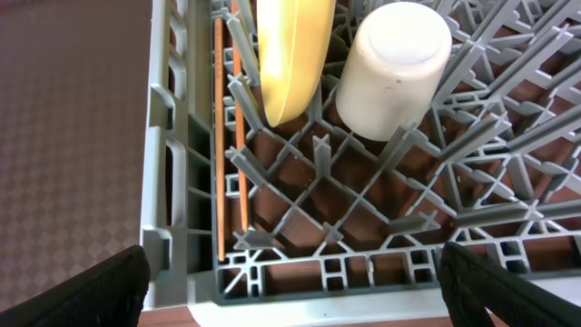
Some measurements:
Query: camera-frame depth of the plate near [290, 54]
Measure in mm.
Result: The range from the camera to the plate near [290, 54] is 141 mm.
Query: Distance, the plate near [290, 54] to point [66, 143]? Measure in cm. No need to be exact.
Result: The distance from the plate near [290, 54] to point [66, 143] is 29 cm.
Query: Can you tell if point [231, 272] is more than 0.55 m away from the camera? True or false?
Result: False.
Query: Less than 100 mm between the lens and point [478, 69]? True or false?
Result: False.
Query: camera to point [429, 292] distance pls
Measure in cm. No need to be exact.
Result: The distance from the camera to point [429, 292] is 21 cm.
